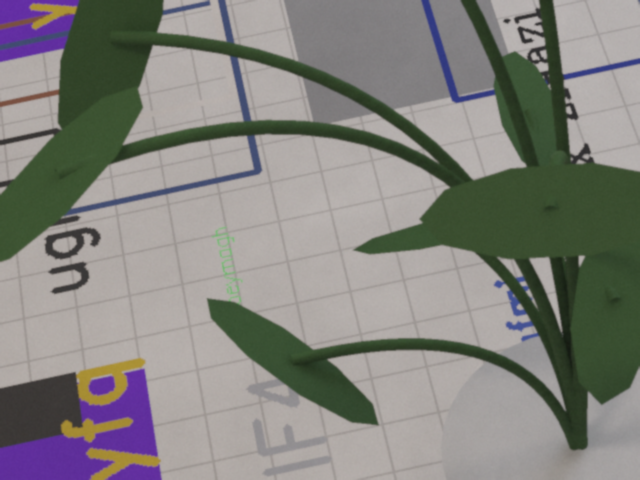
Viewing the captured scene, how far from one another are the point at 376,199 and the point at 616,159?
0.359 feet

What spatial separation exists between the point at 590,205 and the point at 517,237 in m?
0.020

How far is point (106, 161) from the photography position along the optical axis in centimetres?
52.2

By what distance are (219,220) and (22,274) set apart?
0.092 metres

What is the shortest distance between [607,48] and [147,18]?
42.1 centimetres

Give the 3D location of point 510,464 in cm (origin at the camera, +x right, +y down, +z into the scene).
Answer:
(6.7, 7.9, 72.5)

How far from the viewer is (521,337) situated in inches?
34.21

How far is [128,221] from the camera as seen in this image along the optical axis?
93.5cm

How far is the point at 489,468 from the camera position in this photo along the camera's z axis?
725mm

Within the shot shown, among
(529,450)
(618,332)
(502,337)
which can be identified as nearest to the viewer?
(618,332)

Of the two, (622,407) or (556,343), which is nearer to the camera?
(556,343)

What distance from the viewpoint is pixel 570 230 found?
20.14 inches

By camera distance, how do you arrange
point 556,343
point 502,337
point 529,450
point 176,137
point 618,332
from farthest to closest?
point 502,337 → point 529,450 → point 556,343 → point 618,332 → point 176,137

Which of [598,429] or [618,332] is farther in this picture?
[598,429]

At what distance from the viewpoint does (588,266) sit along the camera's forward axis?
61.7cm

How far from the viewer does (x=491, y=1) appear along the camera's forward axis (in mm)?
996

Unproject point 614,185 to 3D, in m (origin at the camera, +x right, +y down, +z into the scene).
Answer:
(0.073, -0.014, 0.511)

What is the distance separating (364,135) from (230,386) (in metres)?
0.327

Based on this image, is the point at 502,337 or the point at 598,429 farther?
the point at 502,337

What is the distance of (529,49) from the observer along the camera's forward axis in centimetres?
97.3

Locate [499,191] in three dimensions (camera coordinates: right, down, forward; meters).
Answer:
(0.045, -0.012, 0.521)

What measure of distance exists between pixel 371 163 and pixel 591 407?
23.6cm

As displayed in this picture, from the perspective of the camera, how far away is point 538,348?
755 millimetres
